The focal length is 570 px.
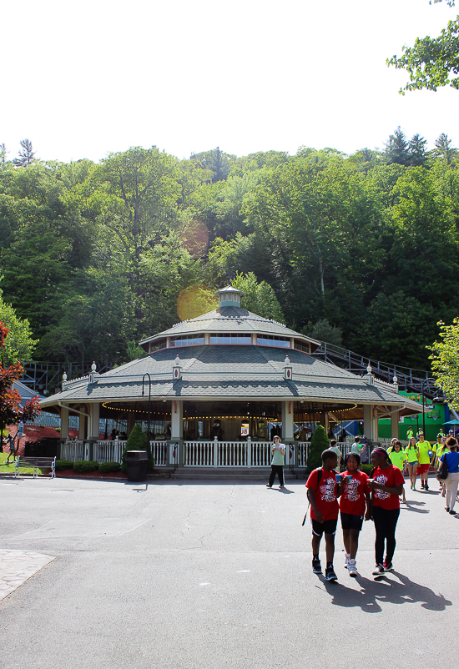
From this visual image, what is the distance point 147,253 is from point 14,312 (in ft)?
53.1

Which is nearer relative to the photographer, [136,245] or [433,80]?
[433,80]

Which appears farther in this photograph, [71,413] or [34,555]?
[71,413]

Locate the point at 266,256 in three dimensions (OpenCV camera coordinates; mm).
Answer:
(4607, -9681, 70750)

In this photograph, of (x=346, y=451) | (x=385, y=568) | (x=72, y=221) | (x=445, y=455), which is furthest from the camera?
(x=72, y=221)

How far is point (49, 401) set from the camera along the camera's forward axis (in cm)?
2925

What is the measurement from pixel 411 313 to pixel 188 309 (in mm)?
23009

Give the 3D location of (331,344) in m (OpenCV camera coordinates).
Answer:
(9.49, 0.97, 52.94)

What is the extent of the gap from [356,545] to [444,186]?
70.7 meters

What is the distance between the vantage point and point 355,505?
827 centimetres

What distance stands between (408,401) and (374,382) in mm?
2740

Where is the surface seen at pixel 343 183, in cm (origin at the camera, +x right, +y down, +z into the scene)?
(1286, -1710, 6438)

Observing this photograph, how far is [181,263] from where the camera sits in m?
63.4

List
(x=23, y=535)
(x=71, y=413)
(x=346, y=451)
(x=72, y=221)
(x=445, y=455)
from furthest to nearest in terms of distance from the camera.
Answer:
(x=72, y=221) → (x=71, y=413) → (x=346, y=451) → (x=445, y=455) → (x=23, y=535)

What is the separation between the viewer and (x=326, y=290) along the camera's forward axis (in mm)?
62906

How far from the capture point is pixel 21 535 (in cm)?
1066

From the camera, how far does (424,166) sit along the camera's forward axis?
7631 centimetres

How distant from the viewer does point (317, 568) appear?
8156mm

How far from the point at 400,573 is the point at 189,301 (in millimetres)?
54080

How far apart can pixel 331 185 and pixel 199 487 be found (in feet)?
166

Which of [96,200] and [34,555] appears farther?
[96,200]

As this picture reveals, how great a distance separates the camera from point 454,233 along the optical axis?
63.5 meters

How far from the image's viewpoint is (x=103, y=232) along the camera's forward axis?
6588 centimetres
